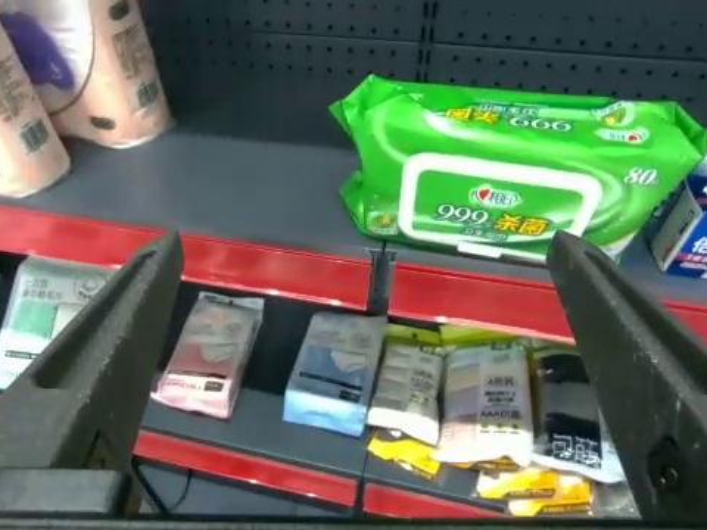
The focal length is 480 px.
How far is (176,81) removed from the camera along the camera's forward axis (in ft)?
1.870

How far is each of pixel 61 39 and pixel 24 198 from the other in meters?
0.141

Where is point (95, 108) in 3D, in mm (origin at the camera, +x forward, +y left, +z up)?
(434, 240, 145)

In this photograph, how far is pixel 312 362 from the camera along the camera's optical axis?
0.708 metres

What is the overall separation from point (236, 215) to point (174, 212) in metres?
0.052

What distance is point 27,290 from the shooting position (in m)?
0.752

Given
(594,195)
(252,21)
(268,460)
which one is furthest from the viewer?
(268,460)

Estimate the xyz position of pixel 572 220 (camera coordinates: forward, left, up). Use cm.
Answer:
(30.6, -13.2, 2.7)

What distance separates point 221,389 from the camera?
27.27 inches

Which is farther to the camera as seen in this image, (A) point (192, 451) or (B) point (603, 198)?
(A) point (192, 451)

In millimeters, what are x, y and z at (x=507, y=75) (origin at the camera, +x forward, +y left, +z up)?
(534, -163, 203)

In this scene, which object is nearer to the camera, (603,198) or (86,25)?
(603,198)

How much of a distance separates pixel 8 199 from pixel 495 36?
1.629 ft

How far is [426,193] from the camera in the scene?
314 mm

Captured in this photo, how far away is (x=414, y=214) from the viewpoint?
0.329 m

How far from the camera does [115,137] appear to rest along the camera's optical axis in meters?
0.456

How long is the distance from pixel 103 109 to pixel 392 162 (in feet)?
0.975

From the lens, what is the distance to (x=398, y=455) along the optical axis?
65.6 centimetres

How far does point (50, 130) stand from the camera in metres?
0.405

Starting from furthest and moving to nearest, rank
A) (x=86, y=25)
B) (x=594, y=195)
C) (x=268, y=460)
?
(x=268, y=460), (x=86, y=25), (x=594, y=195)

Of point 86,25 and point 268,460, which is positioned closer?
point 86,25

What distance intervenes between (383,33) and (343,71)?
0.193 ft

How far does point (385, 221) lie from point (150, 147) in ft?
0.871
